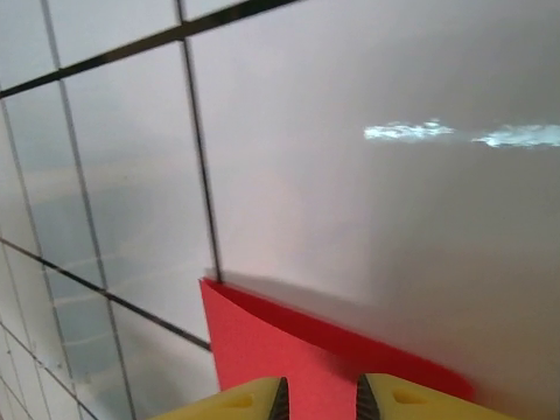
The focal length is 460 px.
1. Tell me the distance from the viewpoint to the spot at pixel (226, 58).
About 11.7cm.
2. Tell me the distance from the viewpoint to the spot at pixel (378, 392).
About 7.7cm.
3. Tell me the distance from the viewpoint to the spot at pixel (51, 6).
About 19.0cm.
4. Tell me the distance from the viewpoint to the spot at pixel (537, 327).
About 7.3cm.
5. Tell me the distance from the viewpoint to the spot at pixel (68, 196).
About 23.1cm.
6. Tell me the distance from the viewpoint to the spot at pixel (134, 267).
About 19.0cm.
